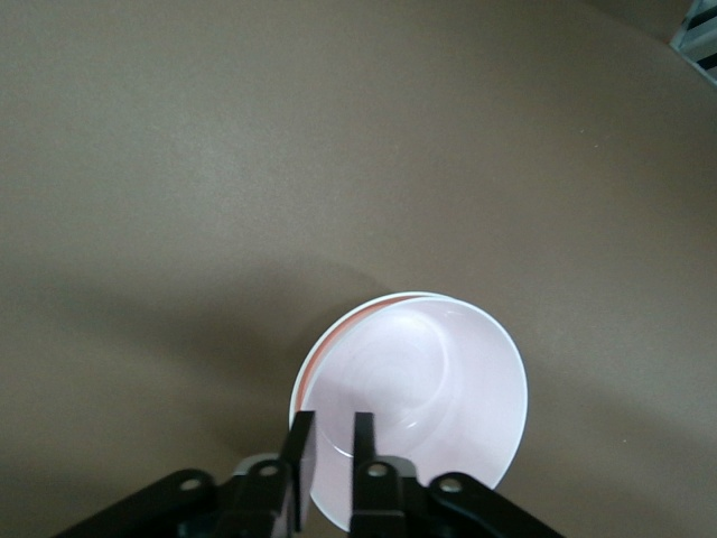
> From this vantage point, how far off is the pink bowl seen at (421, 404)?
0.26 meters
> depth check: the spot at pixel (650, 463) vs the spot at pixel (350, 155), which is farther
The spot at pixel (650, 463)
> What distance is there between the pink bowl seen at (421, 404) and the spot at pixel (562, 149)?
0.18 meters
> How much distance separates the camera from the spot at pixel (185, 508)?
0.10 meters
